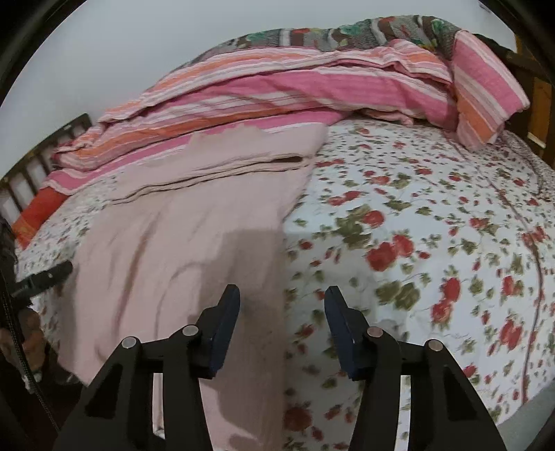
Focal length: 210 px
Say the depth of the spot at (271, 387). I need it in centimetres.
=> 10.5
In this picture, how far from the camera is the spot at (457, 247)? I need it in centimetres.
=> 12.5
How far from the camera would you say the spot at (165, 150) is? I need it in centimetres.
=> 47.1
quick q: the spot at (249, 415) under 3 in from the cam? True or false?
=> False
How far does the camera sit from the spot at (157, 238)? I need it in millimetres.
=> 197
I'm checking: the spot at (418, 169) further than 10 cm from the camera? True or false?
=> True
